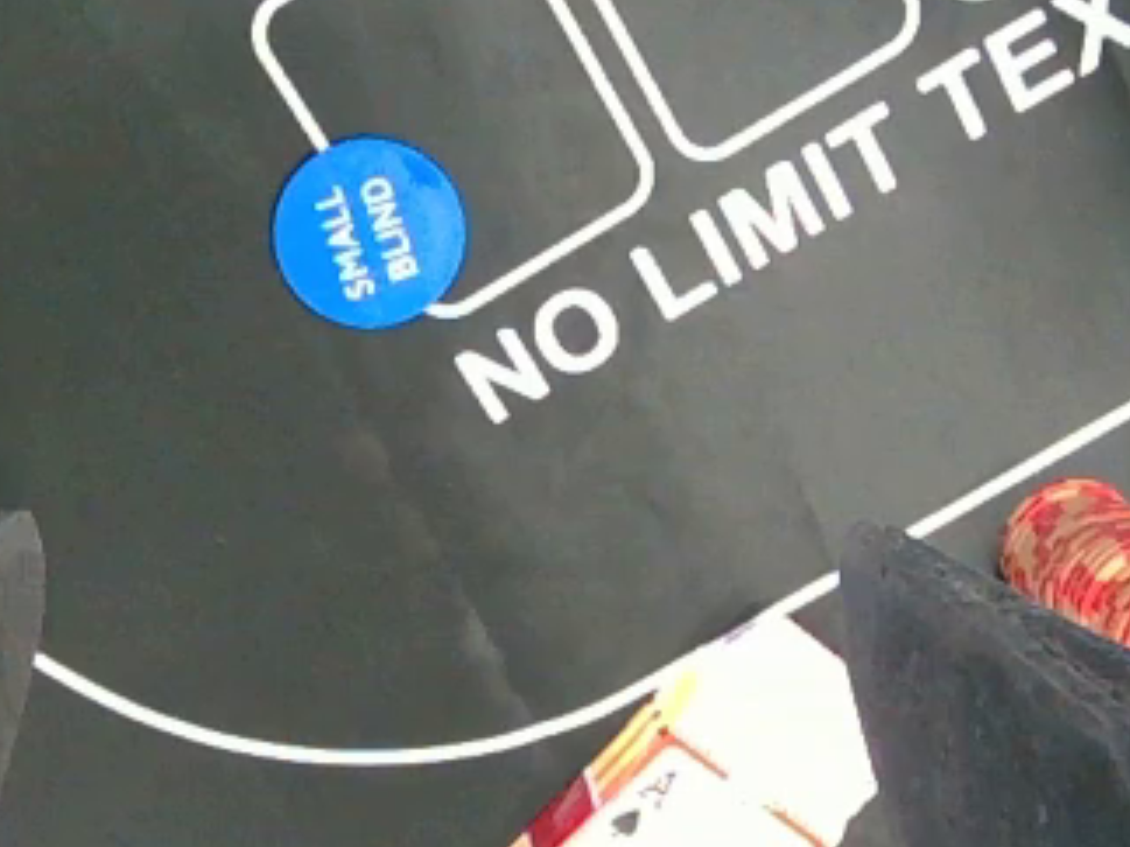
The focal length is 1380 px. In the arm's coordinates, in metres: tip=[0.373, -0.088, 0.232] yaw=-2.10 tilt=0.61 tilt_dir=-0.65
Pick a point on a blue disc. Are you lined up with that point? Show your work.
Blue disc: at (365, 232)
Going straight down, the gripper lands at: (376, 233)
Gap right in the image ~ -0.003 m
Gap up in the image ~ 0.001 m
Image right, in the arm's axes = (cos(yaw), sin(yaw)) = (cos(-2.10), sin(-2.10)) = (-0.505, -0.863)
Image up, in the arm's axes = (-sin(yaw), cos(yaw)) = (0.863, -0.505)
Move = gap right * image right + gap up * image up = -0.003 * (-0.505, -0.863) + 0.001 * (0.863, -0.505) = (0.002, 0.002) m
Goal = tip + move = (0.373, -0.088) + (0.002, 0.002) = (0.375, -0.086) m
Distance to move = sqrt(0.002**2 + 0.002**2) = 0.003 m
Lined up (within 0.02 m)? 0.003 < 0.02, so yes
